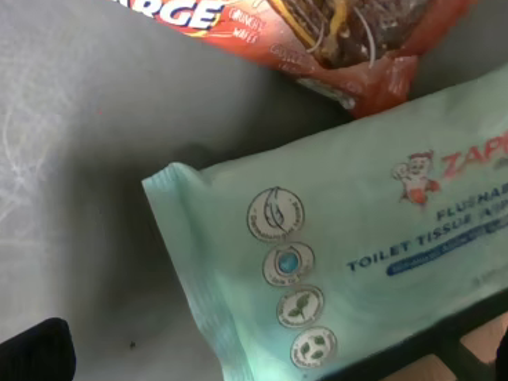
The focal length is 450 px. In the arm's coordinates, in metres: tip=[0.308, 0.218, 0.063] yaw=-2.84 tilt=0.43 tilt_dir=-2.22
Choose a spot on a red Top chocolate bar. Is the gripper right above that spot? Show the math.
Red Top chocolate bar: pixel (329, 7)
Where the gripper would land: (244, 296)
Gap right in the image ≈ 0.023 m
Gap up in the image ≈ 0.074 m
Image right, in the arm's axes = (cos(yaw), sin(yaw)) = (cos(-2.84), sin(-2.84)) = (-0.955, -0.297)
Image up, in the arm's axes = (-sin(yaw), cos(yaw)) = (0.297, -0.955)
Move = gap right × image right + gap up × image up = 0.023 × (-0.955, -0.297) + 0.074 × (0.297, -0.955) = (0.000, -0.078) m
Target = tip + move = (0.308, 0.218) + (0.000, -0.078) = (0.308, 0.140) m
Distance to move = √(0.000² + (-0.078)²) = 0.078 m
Lined up (within 0.02 m)? 0.078 ≥ 0.02, so no
